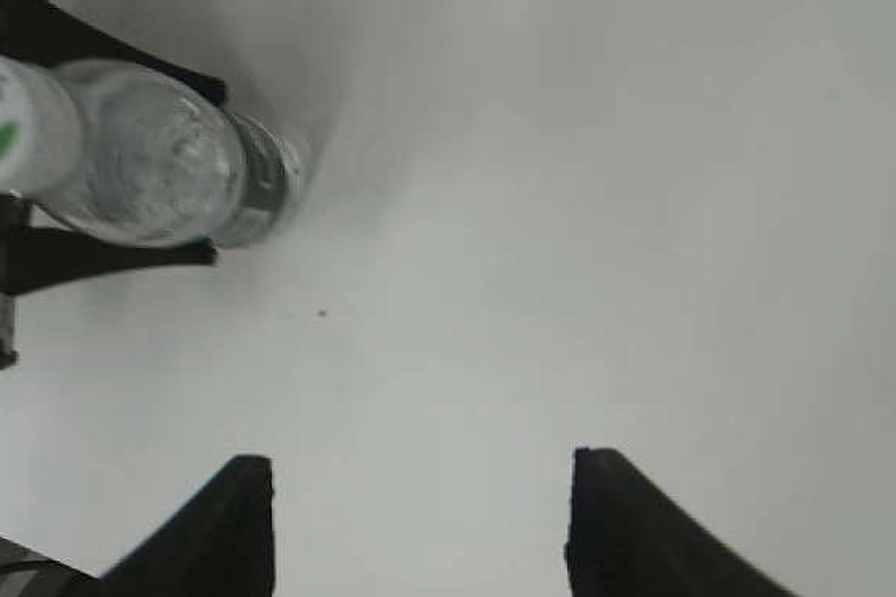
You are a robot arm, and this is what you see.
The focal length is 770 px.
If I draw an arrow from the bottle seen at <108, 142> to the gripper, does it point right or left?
right
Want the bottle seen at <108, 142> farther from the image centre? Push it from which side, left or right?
right
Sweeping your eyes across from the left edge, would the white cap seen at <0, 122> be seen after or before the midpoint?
before
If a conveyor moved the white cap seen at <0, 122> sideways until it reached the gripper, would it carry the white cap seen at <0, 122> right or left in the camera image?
right
